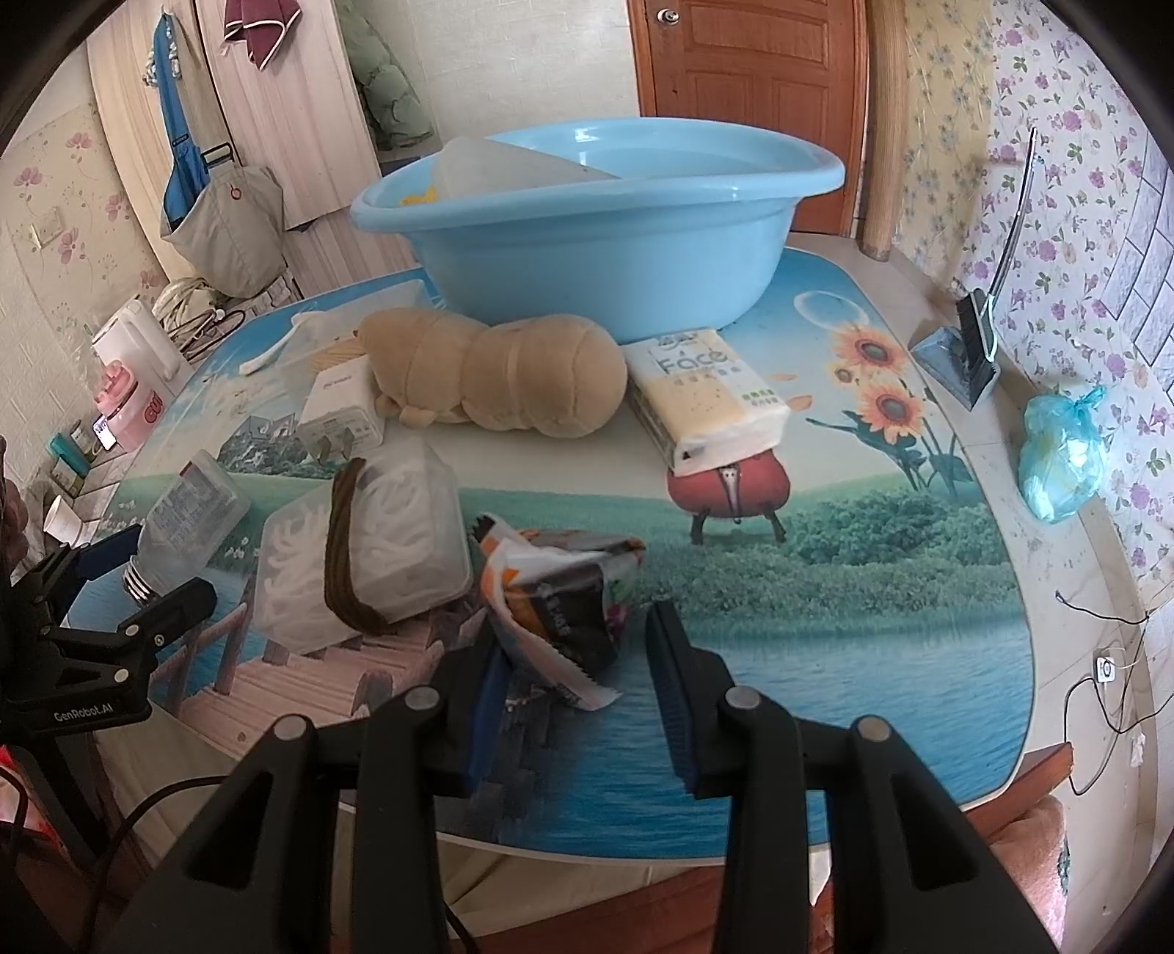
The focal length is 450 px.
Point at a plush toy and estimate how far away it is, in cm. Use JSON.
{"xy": [552, 376], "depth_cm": 13.8}
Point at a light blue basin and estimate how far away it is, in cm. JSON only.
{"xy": [666, 246], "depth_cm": 13.8}
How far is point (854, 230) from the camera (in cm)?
134.7
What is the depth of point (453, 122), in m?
1.058
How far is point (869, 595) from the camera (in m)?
0.121
